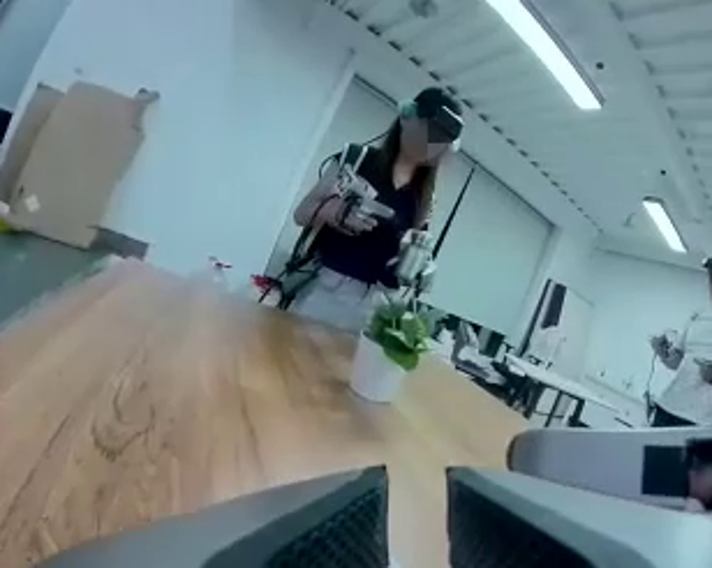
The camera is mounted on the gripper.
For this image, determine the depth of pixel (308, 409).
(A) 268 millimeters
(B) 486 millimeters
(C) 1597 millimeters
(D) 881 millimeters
(B) 486 millimeters
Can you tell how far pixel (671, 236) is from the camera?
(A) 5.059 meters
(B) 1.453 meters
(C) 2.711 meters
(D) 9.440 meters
(C) 2.711 meters
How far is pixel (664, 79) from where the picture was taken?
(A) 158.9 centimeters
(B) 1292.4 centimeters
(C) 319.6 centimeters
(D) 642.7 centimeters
(A) 158.9 centimeters
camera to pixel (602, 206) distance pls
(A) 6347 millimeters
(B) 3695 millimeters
(B) 3695 millimeters
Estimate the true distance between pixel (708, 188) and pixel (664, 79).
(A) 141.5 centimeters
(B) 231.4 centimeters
(A) 141.5 centimeters
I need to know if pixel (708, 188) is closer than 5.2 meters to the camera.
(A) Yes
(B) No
(A) Yes
